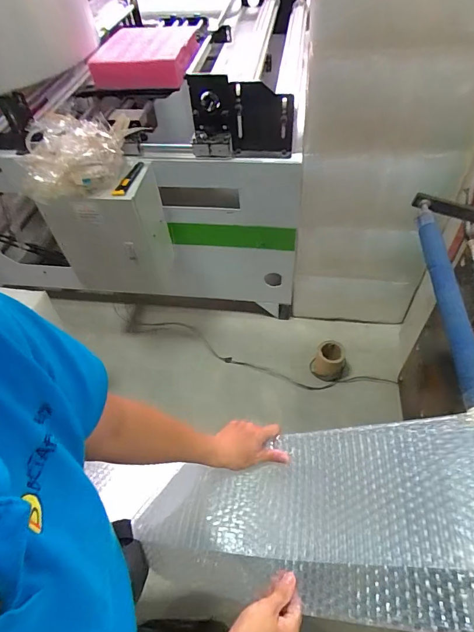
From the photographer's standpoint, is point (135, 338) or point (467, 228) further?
point (135, 338)

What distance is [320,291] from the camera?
5.053ft

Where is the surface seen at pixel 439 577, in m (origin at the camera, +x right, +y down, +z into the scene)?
(0.217, 0.281, 0.412)

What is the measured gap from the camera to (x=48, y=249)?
1.637 meters

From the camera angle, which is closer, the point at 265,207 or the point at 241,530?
the point at 241,530

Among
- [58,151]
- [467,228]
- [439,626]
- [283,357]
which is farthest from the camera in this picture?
[283,357]

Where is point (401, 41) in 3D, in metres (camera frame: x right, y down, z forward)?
(0.378, -0.629, 0.878)

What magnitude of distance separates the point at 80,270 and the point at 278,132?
2.677 ft

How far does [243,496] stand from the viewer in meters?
0.584

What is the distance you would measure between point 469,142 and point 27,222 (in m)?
1.553

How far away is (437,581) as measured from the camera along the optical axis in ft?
1.347

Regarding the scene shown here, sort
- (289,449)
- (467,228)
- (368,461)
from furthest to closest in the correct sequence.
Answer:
(467,228)
(289,449)
(368,461)

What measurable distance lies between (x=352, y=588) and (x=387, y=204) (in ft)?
3.562

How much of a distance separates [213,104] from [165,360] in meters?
1.005

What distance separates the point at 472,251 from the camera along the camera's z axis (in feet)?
2.592

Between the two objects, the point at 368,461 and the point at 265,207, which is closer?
the point at 368,461

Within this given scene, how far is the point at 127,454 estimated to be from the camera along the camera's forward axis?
44.0cm

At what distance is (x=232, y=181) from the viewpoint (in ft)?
3.966

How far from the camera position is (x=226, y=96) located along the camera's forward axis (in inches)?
41.41

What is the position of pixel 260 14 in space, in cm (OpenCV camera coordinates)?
(10.3, -130.6, 166.2)

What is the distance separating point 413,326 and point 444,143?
72.0 cm

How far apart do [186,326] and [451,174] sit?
110.1 centimetres

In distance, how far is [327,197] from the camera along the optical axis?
127.3 cm
